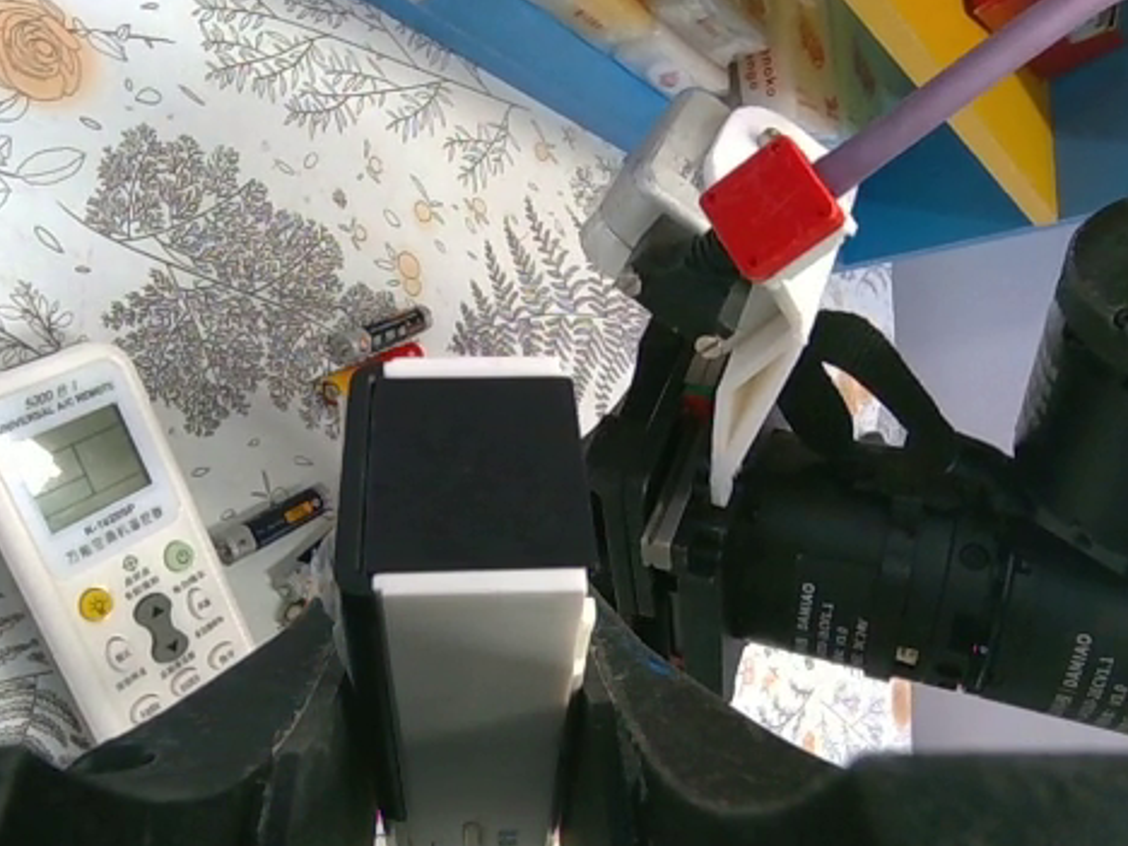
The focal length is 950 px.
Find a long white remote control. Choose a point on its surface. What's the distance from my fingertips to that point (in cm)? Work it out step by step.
Where the fingertips would meet: pixel (468, 586), depth ≈ 14.9 cm
Long white remote control: pixel (59, 449), depth ≈ 22.4 cm
Forward = object depth − fingertip depth = 22.4 − 14.9 = 7.5 cm
Right of the fingertips ≈ -9.8 cm
Down from the fingertips ≈ -2.3 cm
Total distance = √(forward² + right² + down²) = √(7.5² + (-9.8)² + (-2.3)²) = 12.6 cm
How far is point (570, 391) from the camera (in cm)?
9.4
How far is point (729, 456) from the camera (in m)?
0.207
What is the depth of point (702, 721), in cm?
8.5
